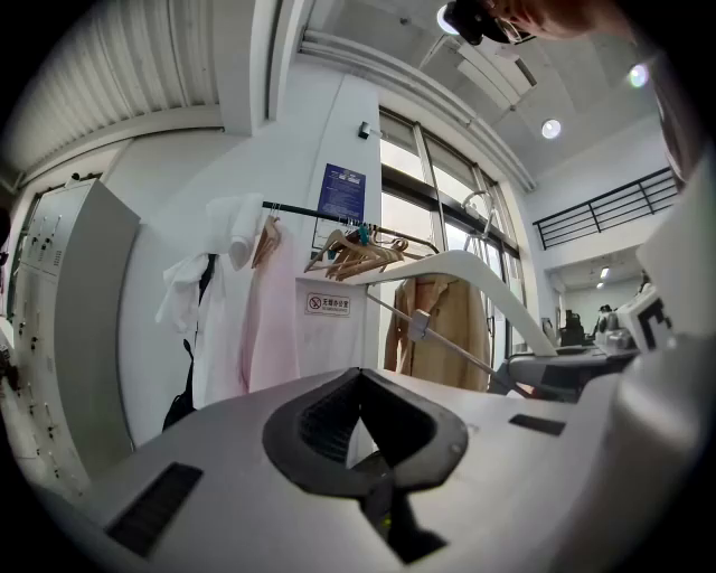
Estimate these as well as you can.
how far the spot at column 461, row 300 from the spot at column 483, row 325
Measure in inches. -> 5.2
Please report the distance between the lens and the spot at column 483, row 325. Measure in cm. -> 53.8
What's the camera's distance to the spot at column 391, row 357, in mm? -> 894
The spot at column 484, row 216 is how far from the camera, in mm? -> 2530
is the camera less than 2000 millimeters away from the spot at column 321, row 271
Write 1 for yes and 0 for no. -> 1
